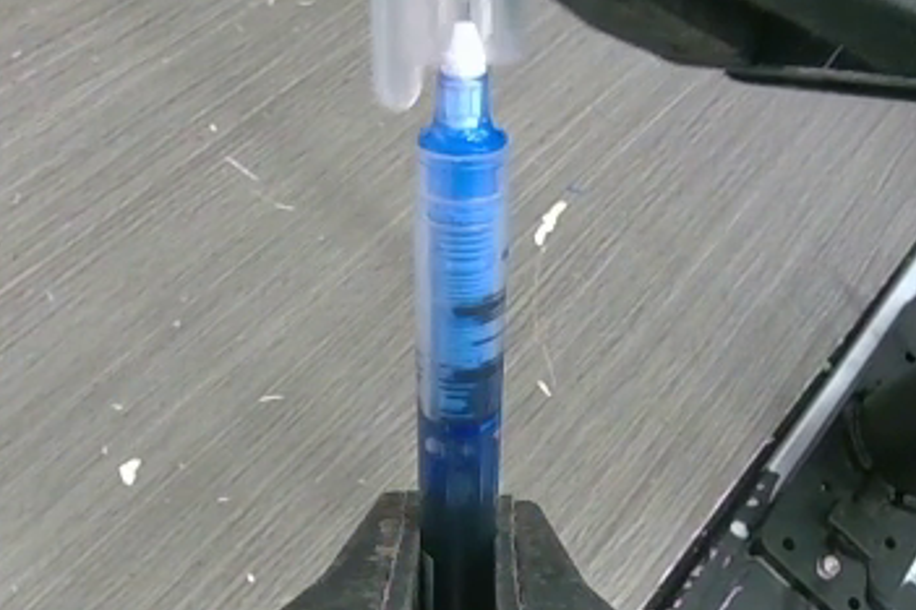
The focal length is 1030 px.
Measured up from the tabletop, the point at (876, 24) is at 328 millimetres.
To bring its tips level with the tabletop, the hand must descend 258 millimetres.
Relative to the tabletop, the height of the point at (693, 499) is 0 millimetres.
